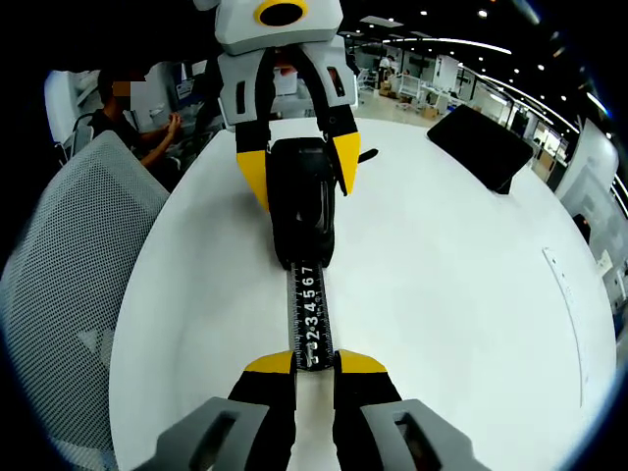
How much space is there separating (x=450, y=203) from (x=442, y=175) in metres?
0.074

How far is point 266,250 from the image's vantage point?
0.183 meters

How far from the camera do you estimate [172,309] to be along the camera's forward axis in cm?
14.5

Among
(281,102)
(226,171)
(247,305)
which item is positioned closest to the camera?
(247,305)

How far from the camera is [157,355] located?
0.117 metres

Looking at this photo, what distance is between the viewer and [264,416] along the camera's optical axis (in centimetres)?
4.7

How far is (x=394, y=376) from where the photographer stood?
0.381 feet

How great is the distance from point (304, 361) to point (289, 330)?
3.0 cm

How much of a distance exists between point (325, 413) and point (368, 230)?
0.162m

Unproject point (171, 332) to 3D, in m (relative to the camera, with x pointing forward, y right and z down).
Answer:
(0.132, -0.119, 0.070)

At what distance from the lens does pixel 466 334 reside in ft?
0.418

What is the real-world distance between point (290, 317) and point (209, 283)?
0.257 feet

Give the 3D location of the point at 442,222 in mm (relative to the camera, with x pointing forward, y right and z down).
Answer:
(201, 142, -29)

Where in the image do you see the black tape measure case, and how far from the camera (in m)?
(302,201), 0.137 m

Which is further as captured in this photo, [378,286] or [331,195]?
[378,286]

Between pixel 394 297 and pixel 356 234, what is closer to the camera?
pixel 394 297

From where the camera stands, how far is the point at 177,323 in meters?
0.138

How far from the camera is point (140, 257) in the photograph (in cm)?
17.9
